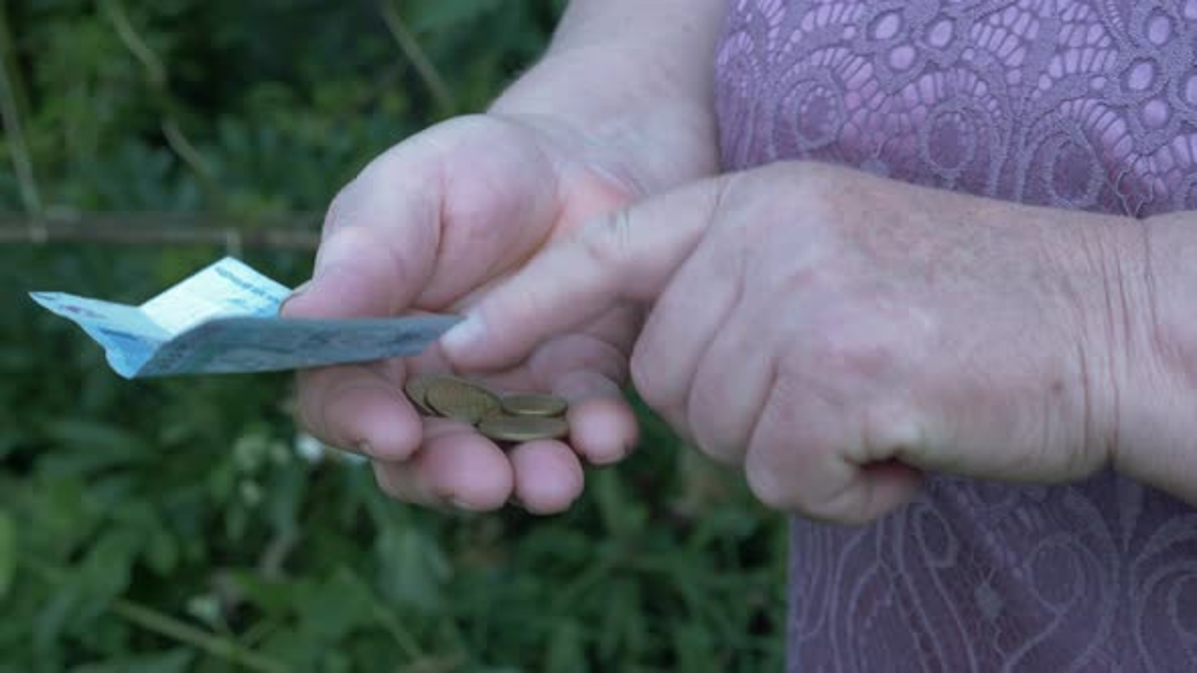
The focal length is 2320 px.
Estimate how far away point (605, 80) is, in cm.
72.9
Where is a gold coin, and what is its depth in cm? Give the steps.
Position in the image: (522, 428)
Edge pixels: (479, 428), (569, 428)
Size in pixels = 569 - 479 = 90 px
Actual size ≈ 2.4 cm
Depth = focal length · actual size / size in pixels = 2320 · 2.4 / 90 = 61.9 cm
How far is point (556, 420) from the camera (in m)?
0.63
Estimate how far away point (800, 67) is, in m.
0.64
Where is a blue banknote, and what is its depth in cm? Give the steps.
Position in the image: (234, 327)
Edge pixels: (31, 294), (449, 327)
Size in pixels = √((449 - 31)² + (327 - 294)²) = 419 px
Actual size ≈ 10.5 cm
Depth = focal length · actual size / size in pixels = 2320 · 10.5 / 419 = 58.1 cm
